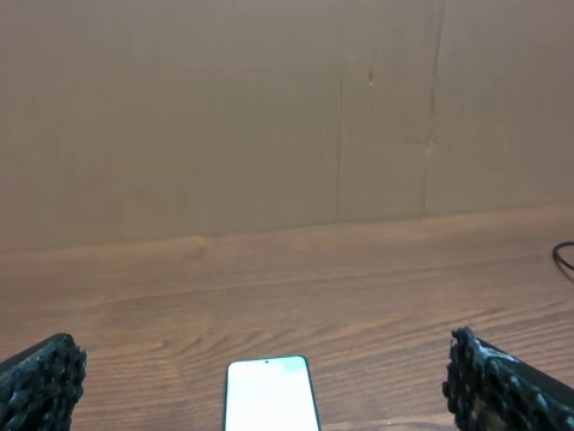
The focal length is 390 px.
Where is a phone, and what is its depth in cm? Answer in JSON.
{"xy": [269, 387], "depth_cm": 33.6}
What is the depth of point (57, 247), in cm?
64.0
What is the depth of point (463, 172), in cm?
64.2
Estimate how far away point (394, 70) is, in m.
0.577
